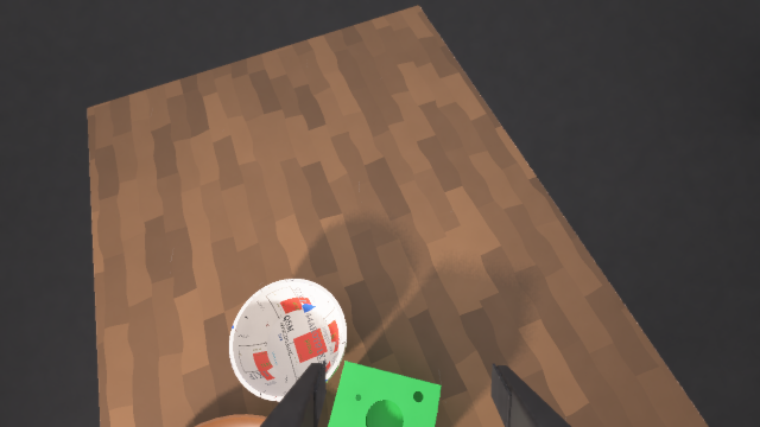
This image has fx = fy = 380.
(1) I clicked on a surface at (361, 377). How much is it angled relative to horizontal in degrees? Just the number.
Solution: 0
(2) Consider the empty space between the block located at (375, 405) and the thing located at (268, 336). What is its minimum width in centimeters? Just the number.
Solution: 0.7
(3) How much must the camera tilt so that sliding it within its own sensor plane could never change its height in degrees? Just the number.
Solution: 27
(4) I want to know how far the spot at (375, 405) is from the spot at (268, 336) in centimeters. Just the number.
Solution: 13.8
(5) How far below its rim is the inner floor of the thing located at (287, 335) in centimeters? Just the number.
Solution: 4.2
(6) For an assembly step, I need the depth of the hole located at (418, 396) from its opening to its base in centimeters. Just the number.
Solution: 0.7
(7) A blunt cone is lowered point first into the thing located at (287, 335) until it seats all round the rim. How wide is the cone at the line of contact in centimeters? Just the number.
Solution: 10.1
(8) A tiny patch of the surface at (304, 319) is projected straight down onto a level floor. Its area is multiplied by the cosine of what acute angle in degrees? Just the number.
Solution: 0
